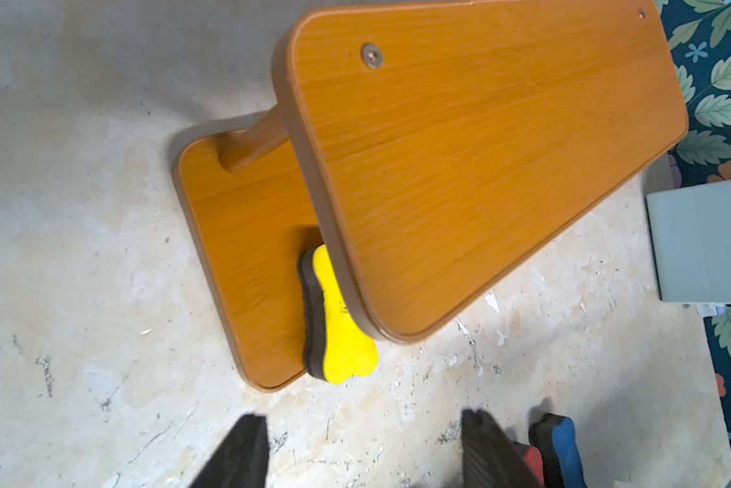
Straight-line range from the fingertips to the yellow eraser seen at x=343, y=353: 15.2 cm.
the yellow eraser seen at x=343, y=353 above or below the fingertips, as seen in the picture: Above.
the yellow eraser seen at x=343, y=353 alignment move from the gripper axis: 1.7 cm left; 9.8 cm down.
